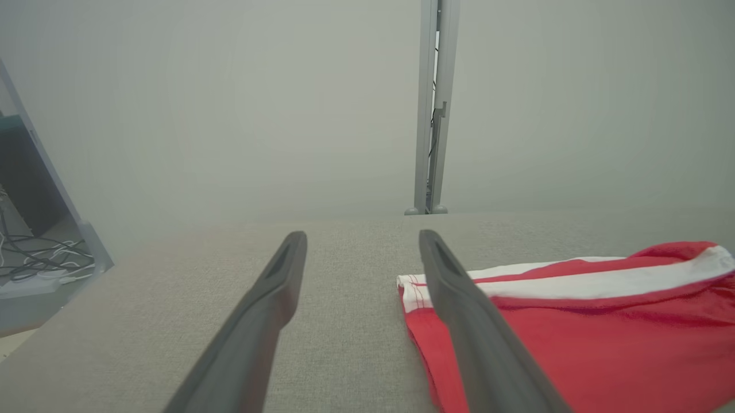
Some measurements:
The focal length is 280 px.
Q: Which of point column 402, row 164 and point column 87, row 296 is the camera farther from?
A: point column 402, row 164
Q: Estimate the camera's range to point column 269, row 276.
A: 8.1 cm
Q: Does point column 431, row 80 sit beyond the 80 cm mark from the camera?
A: no
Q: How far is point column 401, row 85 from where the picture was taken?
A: 62.0 cm
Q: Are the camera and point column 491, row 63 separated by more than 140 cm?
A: no
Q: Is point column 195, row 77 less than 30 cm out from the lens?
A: no
